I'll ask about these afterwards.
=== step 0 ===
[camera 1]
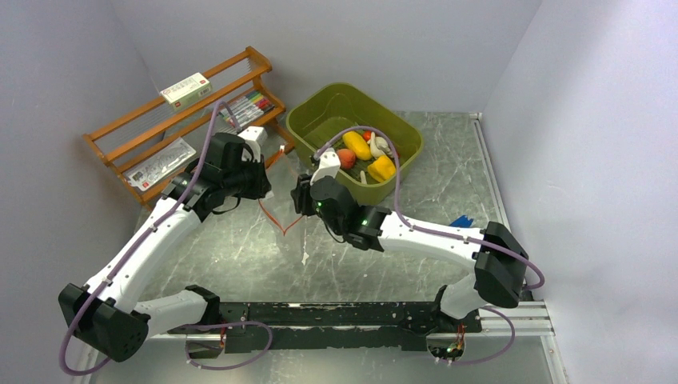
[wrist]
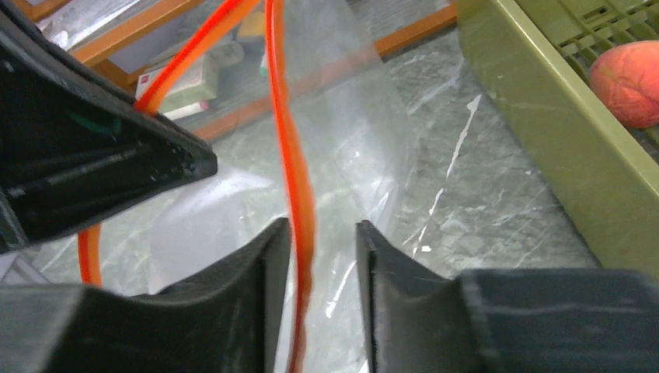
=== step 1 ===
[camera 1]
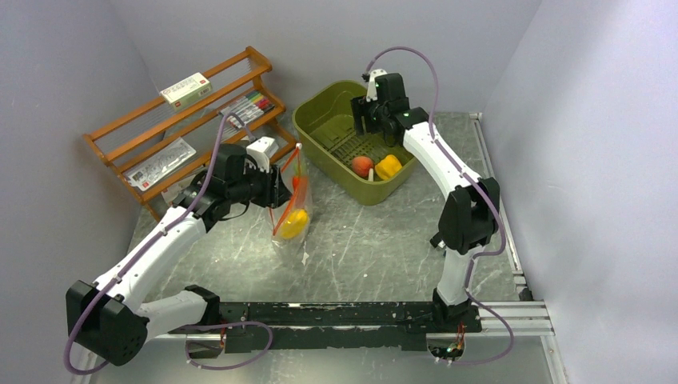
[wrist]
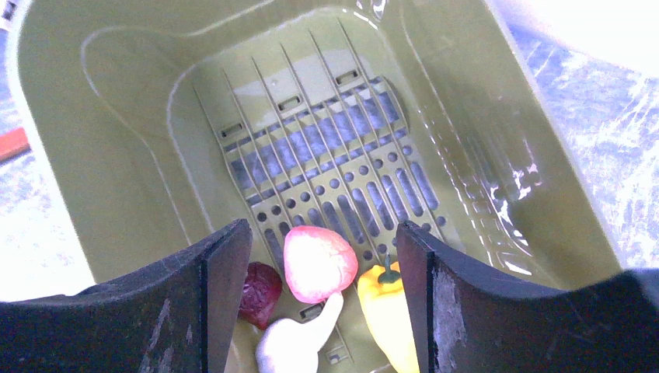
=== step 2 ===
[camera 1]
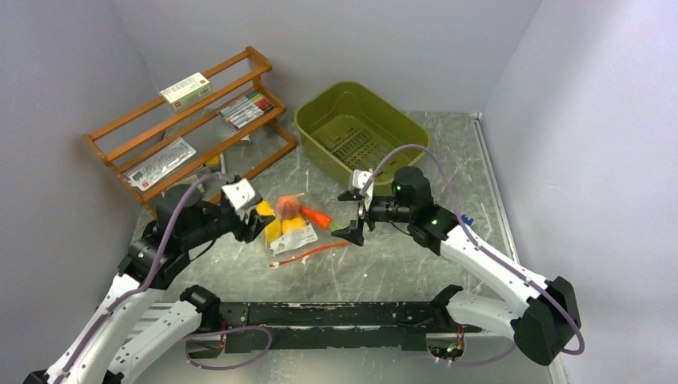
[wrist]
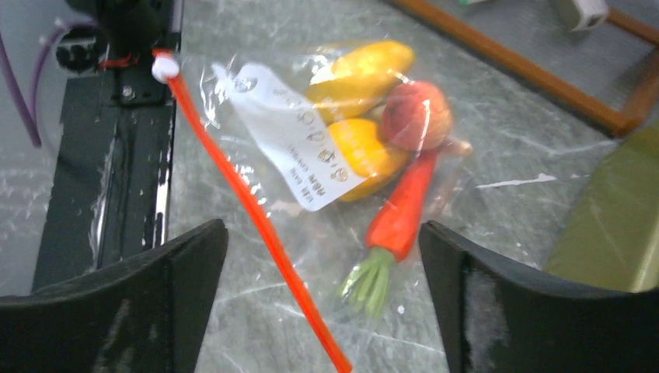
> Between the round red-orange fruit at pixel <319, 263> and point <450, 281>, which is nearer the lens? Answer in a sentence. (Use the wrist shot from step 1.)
Pretty sure it's point <450, 281>.
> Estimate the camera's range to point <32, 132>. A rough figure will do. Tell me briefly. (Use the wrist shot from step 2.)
About 14 inches.
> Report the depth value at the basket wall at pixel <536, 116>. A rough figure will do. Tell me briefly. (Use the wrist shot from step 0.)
Maybe 9 inches.
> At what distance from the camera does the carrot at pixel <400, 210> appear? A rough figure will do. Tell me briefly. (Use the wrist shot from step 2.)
Estimated at 12 inches.
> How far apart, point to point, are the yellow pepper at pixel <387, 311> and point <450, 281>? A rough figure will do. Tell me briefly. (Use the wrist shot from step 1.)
Looks like 8 inches.
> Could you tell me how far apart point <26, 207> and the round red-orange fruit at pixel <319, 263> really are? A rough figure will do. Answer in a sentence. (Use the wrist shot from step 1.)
It's about 13 inches.
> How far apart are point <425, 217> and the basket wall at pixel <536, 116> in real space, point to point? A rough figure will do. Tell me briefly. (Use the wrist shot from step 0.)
5 inches
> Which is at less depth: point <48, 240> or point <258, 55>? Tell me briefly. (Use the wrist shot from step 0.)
Point <48, 240>, by the look of it.
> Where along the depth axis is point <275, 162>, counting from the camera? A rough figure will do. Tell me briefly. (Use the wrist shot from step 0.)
16 inches.
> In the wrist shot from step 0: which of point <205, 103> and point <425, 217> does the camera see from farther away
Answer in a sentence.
Point <205, 103> is the more distant one.
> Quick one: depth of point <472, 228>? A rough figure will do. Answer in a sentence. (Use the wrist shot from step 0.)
The camera is 13 inches from point <472, 228>.
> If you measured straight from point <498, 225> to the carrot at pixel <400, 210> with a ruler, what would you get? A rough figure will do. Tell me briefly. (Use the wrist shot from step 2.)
roughly 5 inches
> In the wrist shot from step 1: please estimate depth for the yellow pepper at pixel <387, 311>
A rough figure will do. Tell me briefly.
Roughly 10 inches.
